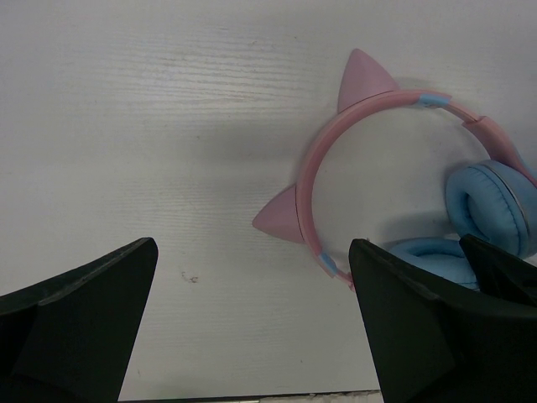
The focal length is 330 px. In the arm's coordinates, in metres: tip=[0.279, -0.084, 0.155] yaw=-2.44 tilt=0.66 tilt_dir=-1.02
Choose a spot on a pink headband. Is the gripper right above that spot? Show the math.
Pink headband: at (370, 91)
Spot straight below the gripper: (240, 188)
Error right in the image ~ 0.110 m
Error up in the image ~ 0.082 m
Image right, in the arm's axes = (cos(yaw), sin(yaw)) = (cos(-2.44), sin(-2.44)) = (-0.764, -0.645)
Image up, in the arm's axes = (-sin(yaw), cos(yaw)) = (0.645, -0.764)
Move = error right * image right + error up * image up = 0.110 * (-0.764, -0.645) + 0.082 * (0.645, -0.764) = (-0.031, -0.134) m
Target = tip + move = (0.279, -0.084) + (-0.031, -0.134) = (0.248, -0.218) m
Distance to move = sqrt((-0.031)**2 + (-0.134)**2) = 0.138 m
Lined up (within 0.02 m)? 0.138 >= 0.02, so no
